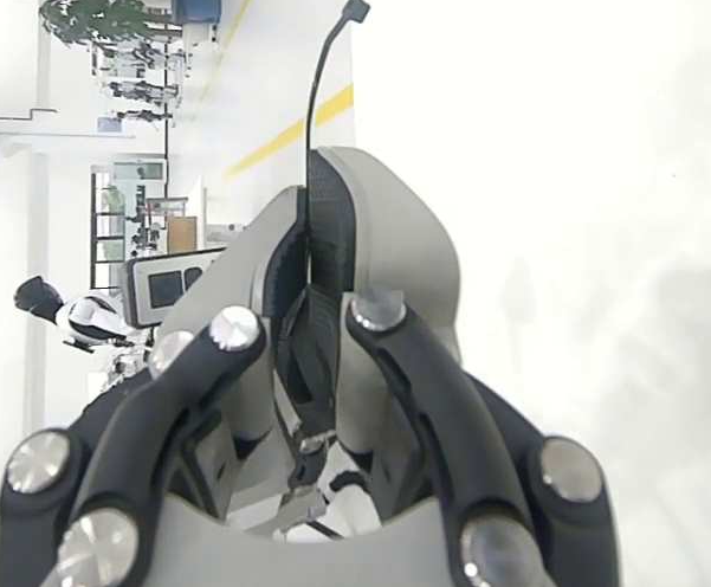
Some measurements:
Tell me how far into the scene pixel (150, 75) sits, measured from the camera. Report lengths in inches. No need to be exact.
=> 226in
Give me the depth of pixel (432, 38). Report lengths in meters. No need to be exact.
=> 0.43m
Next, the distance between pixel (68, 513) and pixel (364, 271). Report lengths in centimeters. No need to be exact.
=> 6cm
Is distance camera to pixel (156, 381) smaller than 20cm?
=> yes
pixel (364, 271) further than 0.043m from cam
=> yes
